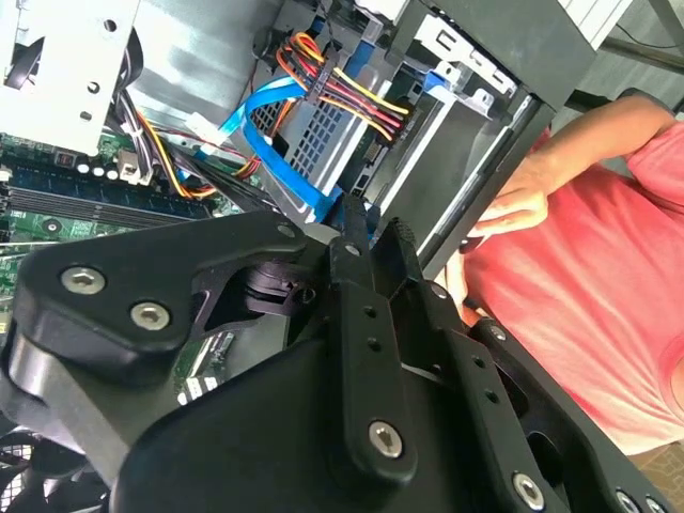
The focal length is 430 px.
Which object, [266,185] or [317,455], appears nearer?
[317,455]

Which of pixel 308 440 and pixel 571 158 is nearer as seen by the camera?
pixel 308 440

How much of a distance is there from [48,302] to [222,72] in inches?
11.47

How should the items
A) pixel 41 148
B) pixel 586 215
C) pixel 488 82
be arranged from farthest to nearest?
pixel 586 215, pixel 41 148, pixel 488 82

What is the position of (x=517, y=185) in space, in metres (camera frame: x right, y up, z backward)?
(0.215, 0.083, -0.510)

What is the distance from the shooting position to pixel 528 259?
2.343 feet

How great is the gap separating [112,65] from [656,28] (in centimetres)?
161.8

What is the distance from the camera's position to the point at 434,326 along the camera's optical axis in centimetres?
10.6

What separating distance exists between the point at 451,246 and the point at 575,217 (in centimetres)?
50.5

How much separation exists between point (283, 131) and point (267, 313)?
0.191 m

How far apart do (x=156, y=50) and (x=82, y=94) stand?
0.573 feet

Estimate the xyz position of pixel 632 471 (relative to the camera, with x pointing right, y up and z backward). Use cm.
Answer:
(5.8, -4.3, -8.4)

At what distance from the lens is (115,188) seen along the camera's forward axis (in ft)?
0.964

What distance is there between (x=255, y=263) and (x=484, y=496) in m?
0.066

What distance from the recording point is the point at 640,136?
2.005 feet

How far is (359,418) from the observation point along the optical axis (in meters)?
0.063

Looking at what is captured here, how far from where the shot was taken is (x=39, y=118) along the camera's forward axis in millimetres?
134

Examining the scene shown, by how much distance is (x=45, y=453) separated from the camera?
309 millimetres

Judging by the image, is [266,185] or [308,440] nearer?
[308,440]

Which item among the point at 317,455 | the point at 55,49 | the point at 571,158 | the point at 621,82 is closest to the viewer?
the point at 317,455

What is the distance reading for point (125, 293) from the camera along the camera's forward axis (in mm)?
70

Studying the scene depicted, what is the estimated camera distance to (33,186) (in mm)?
261

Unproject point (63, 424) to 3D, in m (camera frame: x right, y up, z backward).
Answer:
(-0.043, -0.027, -0.066)
